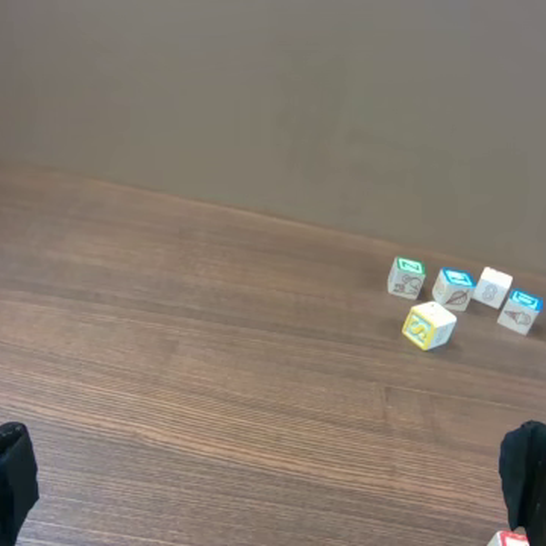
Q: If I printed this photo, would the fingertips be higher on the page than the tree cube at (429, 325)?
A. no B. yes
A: A
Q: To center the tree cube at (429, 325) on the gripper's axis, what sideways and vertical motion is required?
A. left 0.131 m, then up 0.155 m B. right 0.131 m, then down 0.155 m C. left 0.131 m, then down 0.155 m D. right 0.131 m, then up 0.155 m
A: B
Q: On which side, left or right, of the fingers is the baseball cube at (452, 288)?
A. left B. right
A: B
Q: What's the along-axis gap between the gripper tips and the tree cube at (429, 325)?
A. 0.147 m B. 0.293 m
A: B
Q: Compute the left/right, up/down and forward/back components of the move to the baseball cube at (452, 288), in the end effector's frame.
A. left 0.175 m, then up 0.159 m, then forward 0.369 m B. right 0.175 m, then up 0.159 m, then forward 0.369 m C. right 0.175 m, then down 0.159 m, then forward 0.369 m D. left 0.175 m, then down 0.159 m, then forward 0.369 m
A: C
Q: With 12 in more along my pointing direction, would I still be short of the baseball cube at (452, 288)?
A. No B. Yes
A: B
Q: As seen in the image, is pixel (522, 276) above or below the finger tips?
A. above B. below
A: A
